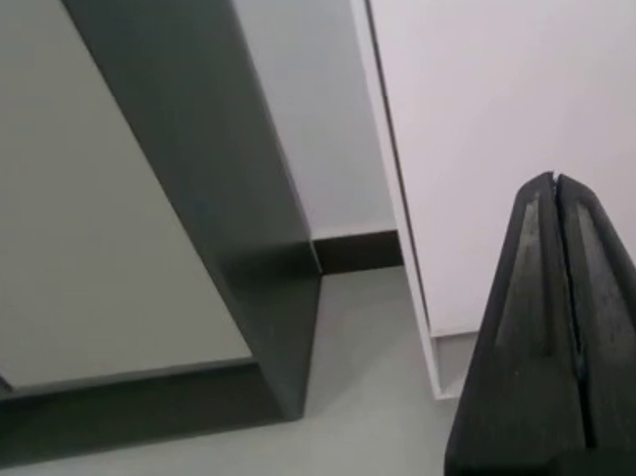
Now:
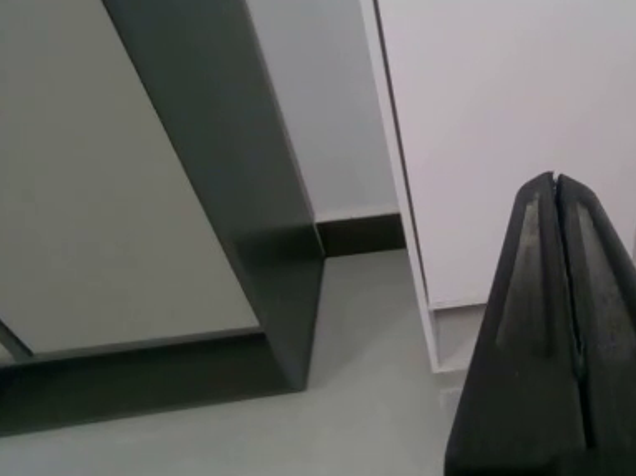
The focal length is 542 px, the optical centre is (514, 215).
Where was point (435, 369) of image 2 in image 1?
[438, 395]
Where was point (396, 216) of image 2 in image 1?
[393, 232]
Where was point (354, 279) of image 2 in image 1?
[352, 298]
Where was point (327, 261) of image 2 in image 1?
[325, 279]
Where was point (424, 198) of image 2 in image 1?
[422, 214]
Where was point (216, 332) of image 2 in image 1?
[206, 362]
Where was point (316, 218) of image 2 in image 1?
[313, 235]
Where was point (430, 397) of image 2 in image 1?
[432, 425]
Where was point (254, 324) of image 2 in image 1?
[246, 354]
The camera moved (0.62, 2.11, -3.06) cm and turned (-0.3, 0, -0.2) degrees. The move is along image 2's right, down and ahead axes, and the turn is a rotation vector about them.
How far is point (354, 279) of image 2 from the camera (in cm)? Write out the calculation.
Match in image 1: (352, 298)
Lens distortion: small
With the camera's turn undone = (352, 298) rotated by (0.3, 0, 0.2) degrees = (352, 295)
Shift in y = 295 - 279 = 16 px
Pixels from centre = 295 - 215 = 80 px
Depth = (focal length * move down - pixels from centre * move ahead) / shift = (542 * 2.11 - 80 * (-3.06)) / 16 = (1143.62 - (-244.8)) / 16 = 1388.42 / 16 = 86.8 cm
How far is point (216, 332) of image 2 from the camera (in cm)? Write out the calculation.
Match in image 1: (206, 362)
Lens distortion: small
With the camera's turn undone = (206, 362) rotated by (0.3, 0, 0.2) degrees = (206, 358)
Shift in y = 358 - 332 = 26 px
Pixels from centre = 358 - 215 = 143 px
Depth = (focal length * move down - pixels from centre * move ahead) / shift = (542 * 2.11 - 143 * (-3.06)) / 26 = (1143.62 - (-437.58)) / 26 = 1581.2 / 26 = 60.8 cm
